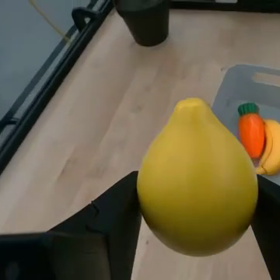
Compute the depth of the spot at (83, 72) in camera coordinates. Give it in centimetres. approximately 58.0 cm
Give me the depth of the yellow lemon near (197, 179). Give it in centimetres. approximately 7.1 cm
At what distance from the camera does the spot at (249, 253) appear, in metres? approximately 0.306 m
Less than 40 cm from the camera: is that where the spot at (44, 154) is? no
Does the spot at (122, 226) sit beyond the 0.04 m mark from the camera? yes
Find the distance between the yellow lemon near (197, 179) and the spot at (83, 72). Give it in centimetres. approximately 55.2 cm
